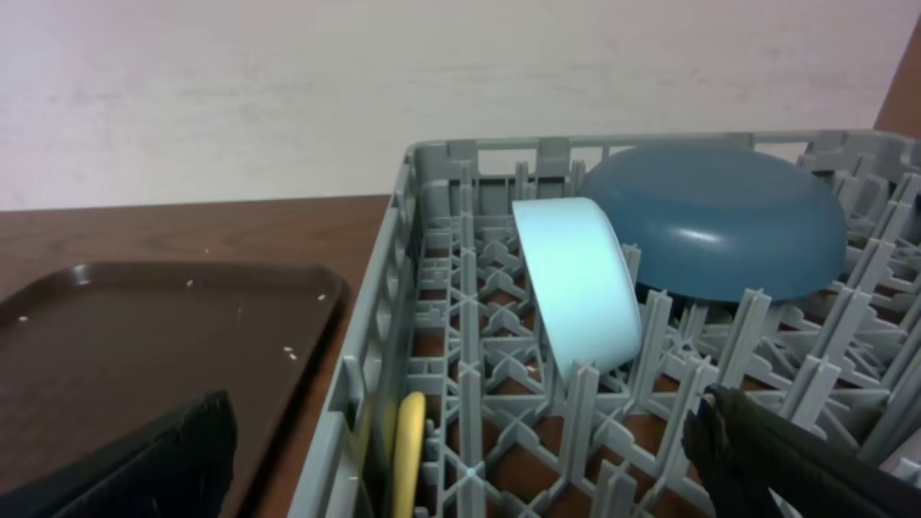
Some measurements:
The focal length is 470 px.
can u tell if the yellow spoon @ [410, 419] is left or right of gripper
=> left
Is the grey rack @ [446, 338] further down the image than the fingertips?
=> no
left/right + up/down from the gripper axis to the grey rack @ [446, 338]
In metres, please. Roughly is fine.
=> left 0.01, down 0.13
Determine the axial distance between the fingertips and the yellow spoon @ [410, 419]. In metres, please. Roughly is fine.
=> 0.13
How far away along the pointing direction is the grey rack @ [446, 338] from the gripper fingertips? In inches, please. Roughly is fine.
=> 8
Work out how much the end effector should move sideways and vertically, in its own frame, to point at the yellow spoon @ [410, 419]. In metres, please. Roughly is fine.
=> left 0.03, down 0.12
